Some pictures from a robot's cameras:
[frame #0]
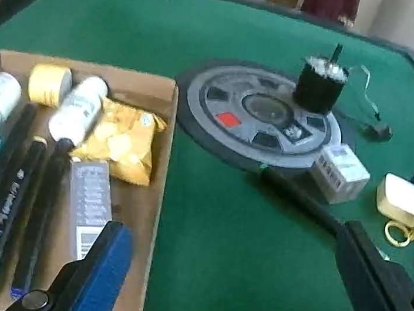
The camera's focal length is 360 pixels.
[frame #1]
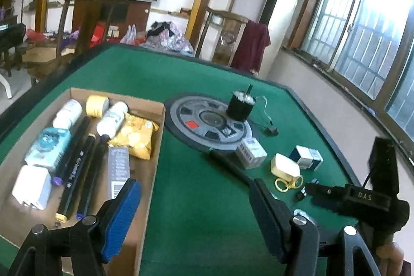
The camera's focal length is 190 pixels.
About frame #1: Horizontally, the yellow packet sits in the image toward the left.
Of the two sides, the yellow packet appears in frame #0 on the left.
